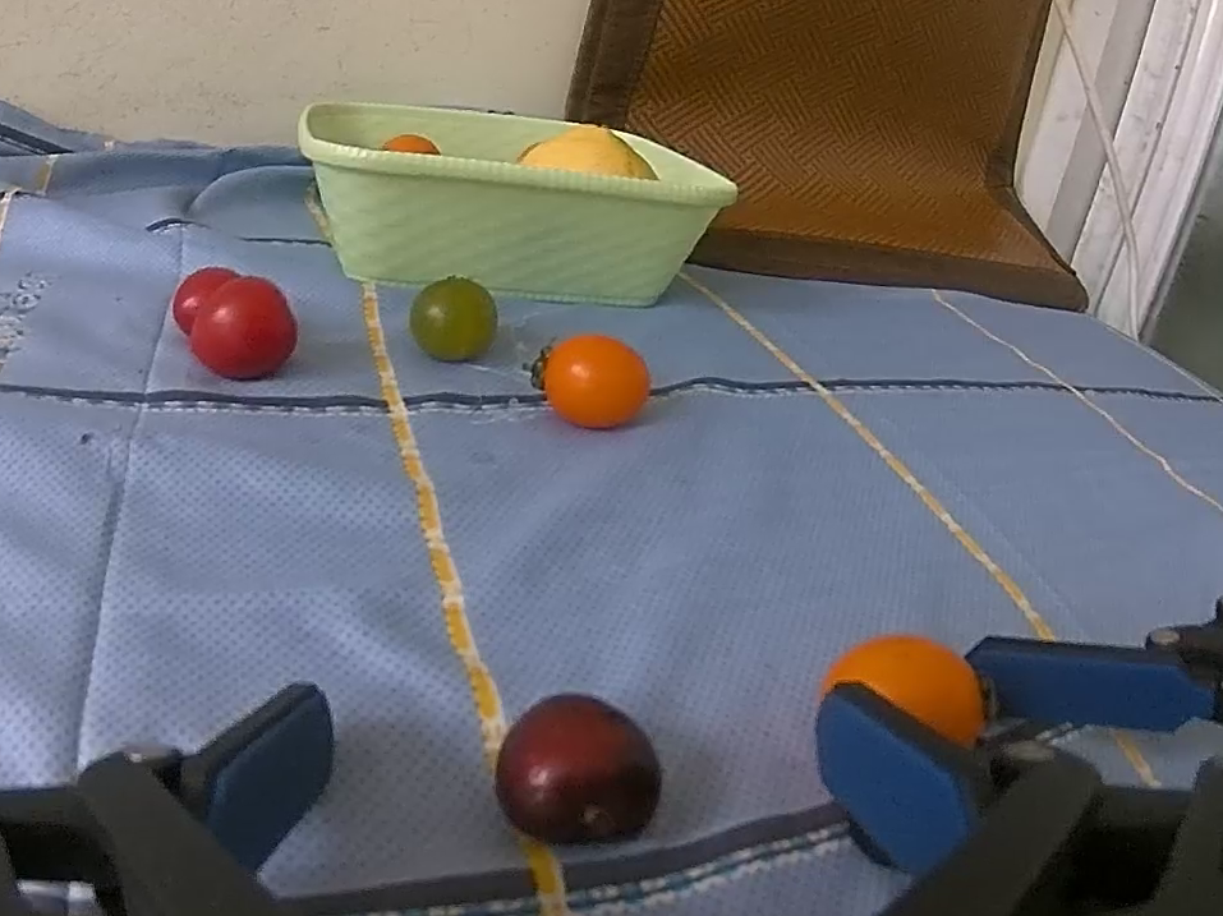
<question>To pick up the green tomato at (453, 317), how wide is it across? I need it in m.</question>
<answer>approximately 0.027 metres</answer>
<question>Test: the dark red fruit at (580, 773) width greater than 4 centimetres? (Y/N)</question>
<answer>N</answer>
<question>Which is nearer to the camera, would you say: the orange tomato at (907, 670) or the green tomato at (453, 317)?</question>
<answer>the orange tomato</answer>
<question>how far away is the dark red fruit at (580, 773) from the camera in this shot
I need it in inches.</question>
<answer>approximately 5.7 inches</answer>
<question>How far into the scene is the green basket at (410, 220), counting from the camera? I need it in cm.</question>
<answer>approximately 32.5 centimetres</answer>
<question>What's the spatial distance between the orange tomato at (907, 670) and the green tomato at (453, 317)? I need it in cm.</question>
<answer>approximately 17.7 centimetres</answer>
